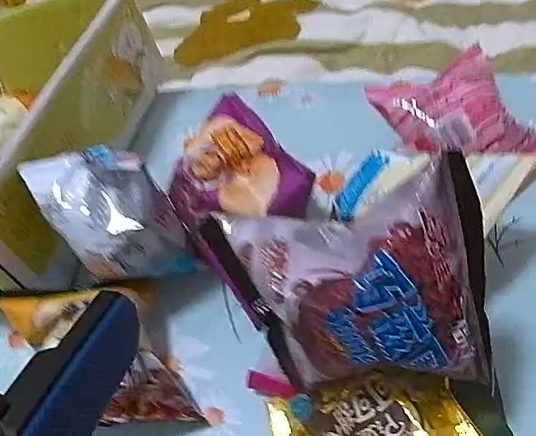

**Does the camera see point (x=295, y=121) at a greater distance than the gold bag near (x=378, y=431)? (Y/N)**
Y

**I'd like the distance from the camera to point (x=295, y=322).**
About 0.204 m

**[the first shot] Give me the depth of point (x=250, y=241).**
About 0.226 m

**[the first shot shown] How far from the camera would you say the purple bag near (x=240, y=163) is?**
About 0.327 m

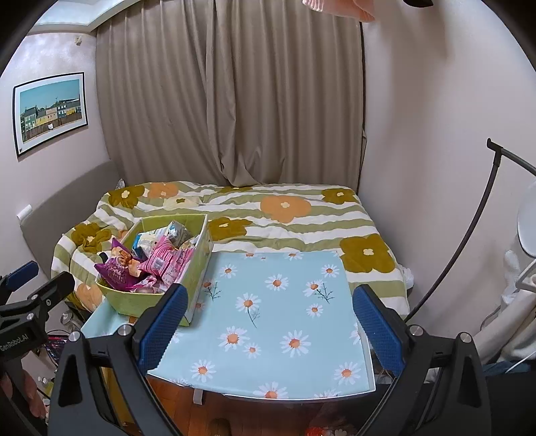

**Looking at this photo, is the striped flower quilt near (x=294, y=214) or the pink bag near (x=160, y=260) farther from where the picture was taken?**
The striped flower quilt

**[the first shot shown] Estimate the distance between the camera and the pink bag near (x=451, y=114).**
About 0.315 m

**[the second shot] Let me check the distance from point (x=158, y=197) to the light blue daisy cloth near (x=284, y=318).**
About 1.309 m

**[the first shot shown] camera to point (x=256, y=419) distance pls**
About 0.297 m

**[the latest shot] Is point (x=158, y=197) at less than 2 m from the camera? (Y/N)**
Y

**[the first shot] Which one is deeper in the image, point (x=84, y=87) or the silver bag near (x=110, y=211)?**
Point (x=84, y=87)

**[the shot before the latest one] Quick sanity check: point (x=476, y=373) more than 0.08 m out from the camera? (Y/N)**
Y

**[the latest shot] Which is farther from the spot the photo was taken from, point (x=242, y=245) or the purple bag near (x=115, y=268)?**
Point (x=242, y=245)

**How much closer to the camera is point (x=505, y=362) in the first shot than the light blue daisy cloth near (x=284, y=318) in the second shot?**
0.178 m

